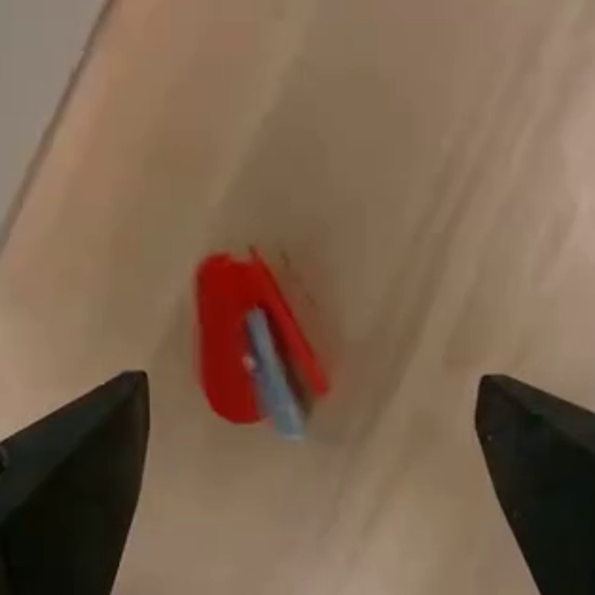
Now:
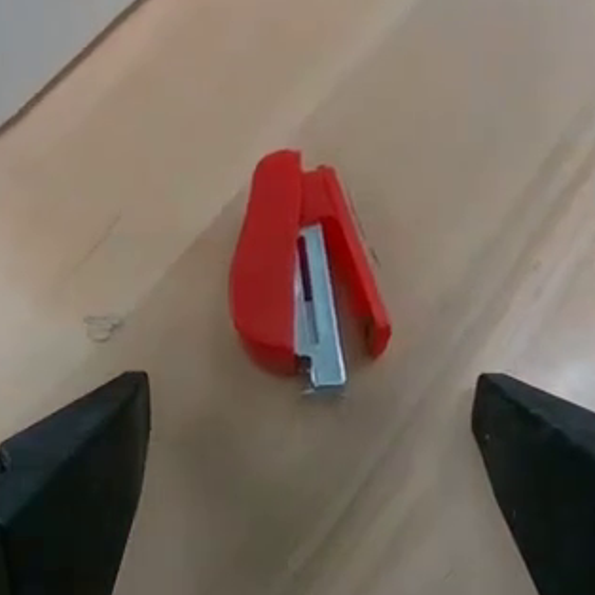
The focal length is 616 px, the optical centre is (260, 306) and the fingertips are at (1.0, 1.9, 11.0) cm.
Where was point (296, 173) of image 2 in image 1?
[227, 271]
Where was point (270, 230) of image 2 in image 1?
[219, 330]
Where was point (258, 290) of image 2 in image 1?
[222, 381]
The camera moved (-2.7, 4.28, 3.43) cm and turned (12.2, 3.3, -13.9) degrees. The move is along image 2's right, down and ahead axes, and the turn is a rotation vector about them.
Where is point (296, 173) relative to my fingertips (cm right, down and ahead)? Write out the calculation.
Match in image 1: (227, 271)
Lens distortion: small
Corrected for the turn = (227, 271) rotated by (-12.2, -3.3, 13.9) degrees = (185, 390)
Parallax in y = 390 - 173 = 217 px
Pixels from centre = 390 - 306 = 84 px
Depth = (focal length * move down - pixels from centre * move ahead) / parallax = (616 * 4.28 - 84 * 3.43) / 217 = (2636.48 - 288.12) / 217 = 2348.36 / 217 = 10.8 cm
Right of the camera = (x - centre x) * depth / focal length = (296 - 260) * 10.8 / 616 = 0.6 cm
Down from the camera = (y - centre y) * depth / focal length = (173 - 306) * 10.8 / 616 = -2.3 cm
From the fingertips = (right, down, depth) - fingertips = (0.6, -2.3, 10.8) - (1.0, 1.9, 11.0) = (-0.4, -4.2, -0.2) cm
Between the fingers? no
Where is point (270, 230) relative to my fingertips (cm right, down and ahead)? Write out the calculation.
Match in image 1: (219, 330)
Lens distortion: small
Corrected for the turn = (219, 330) rotated by (-12.2, -3.3, 13.9) degrees = (161, 448)
Parallax in y = 448 - 230 = 218 px
Pixels from centre = 448 - 306 = 142 px
Depth = (focal length * move down - pixels from centre * move ahead) / parallax = (616 * 4.28 - 142 * 3.43) / 218 = (2636.48 - 487.06) / 218 = 2149.42 / 218 = 9.9 cm
Right of the camera = (x - centre x) * depth / focal length = (270 - 260) * 9.9 / 616 = 0.2 cm
Down from the camera = (y - centre y) * depth / focal length = (230 - 306) * 9.9 / 616 = -1.2 cm
From the fingertips = (right, down, depth) - fingertips = (0.2, -1.2, 9.9) - (1.0, 1.9, 11.0) = (-0.8, -3.1, -1.1) cm
Between the fingers? no
